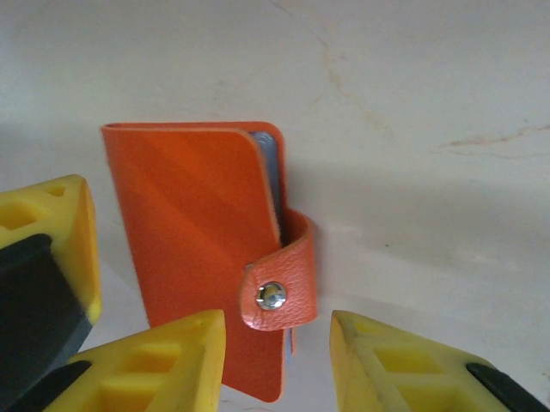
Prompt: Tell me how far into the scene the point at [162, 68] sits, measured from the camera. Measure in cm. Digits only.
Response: 11.8

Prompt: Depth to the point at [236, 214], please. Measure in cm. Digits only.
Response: 11.1

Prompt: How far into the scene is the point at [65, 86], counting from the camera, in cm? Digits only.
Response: 13.7

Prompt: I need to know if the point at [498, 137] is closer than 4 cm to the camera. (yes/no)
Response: no

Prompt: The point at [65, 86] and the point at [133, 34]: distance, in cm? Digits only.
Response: 4.3

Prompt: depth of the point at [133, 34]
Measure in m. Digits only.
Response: 0.117

